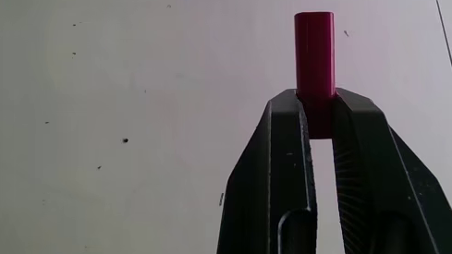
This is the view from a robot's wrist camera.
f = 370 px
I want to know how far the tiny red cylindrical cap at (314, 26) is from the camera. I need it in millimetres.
99 mm
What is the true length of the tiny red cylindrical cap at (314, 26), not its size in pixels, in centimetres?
3.4 cm
